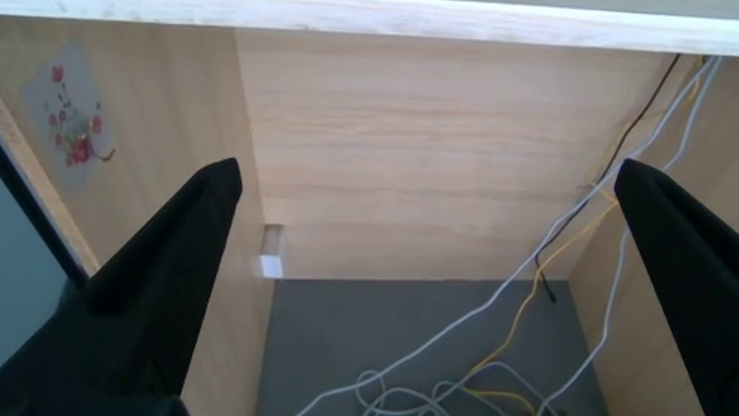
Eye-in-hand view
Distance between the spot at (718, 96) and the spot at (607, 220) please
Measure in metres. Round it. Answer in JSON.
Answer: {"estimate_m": 0.35}
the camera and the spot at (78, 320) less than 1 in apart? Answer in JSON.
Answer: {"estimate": false}
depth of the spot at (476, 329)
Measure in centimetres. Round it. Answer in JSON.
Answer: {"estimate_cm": 110}
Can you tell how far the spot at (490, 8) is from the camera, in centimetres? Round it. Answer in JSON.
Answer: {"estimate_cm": 22}
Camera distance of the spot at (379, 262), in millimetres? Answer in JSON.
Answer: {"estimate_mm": 1123}
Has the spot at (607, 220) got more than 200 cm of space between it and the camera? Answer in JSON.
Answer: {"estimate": false}
